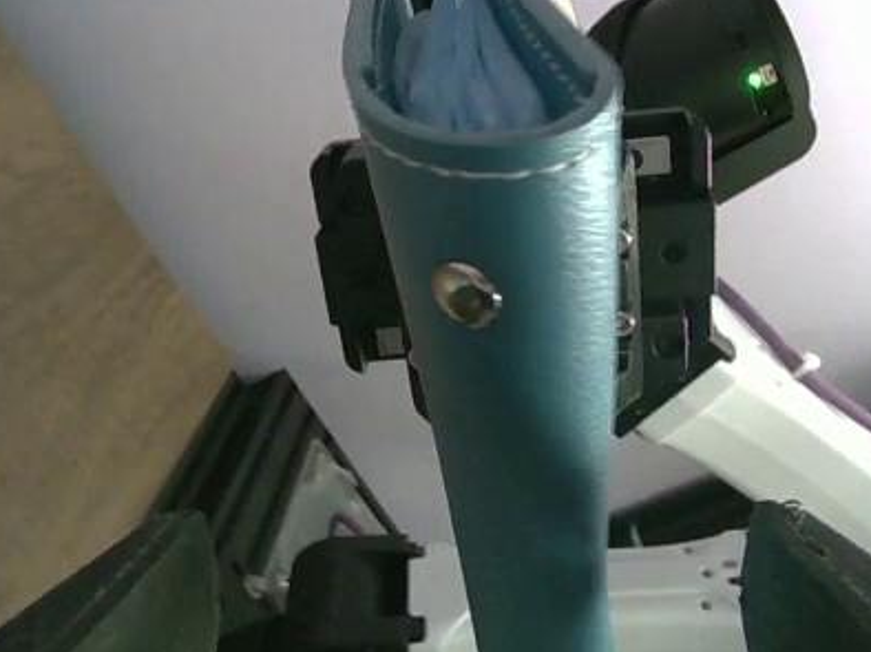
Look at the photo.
in-plane offset from the gripper's centerline to the round metal stud @ (463,292) (millimeters): left by 2; up by 37
